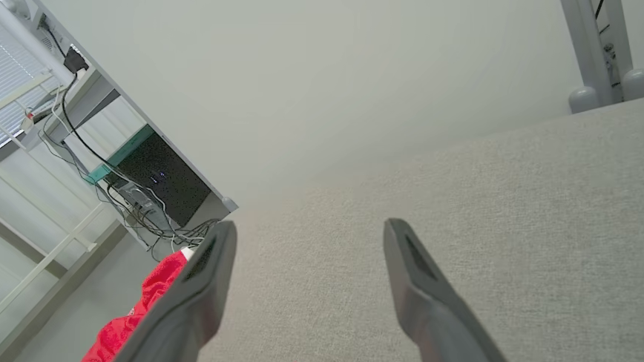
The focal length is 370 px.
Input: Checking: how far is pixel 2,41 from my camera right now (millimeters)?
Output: 2092 mm.
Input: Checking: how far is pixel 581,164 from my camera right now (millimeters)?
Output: 298 mm.
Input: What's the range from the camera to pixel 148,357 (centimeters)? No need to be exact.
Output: 6 cm.
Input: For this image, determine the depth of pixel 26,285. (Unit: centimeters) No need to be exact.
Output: 213 cm.
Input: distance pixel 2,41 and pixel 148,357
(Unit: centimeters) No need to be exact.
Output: 290 cm.
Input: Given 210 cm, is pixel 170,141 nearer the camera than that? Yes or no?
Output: Yes.
